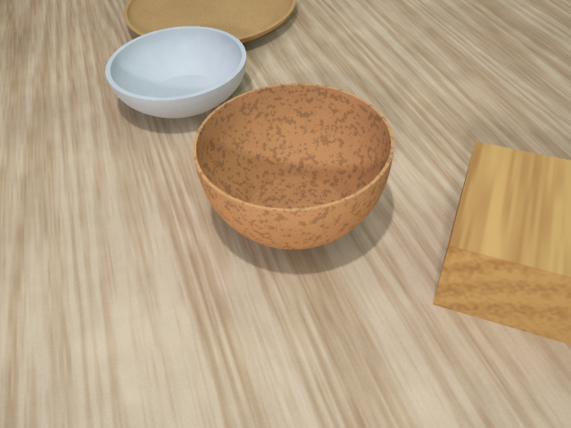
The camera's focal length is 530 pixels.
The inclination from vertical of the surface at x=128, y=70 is 32°.
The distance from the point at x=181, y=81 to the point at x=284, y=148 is 12.2 cm.
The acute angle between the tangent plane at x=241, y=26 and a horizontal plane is 0°.
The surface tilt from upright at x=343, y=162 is 37°.
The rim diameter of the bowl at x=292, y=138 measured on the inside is 9.5 cm.
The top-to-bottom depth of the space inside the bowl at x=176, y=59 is 2.7 cm.
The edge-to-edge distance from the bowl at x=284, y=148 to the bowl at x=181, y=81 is 4.5 cm.
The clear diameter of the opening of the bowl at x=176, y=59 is 8.9 cm.
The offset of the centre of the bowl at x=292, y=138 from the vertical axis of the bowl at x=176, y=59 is 14.0 cm.
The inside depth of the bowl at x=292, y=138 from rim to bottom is 4.9 cm.
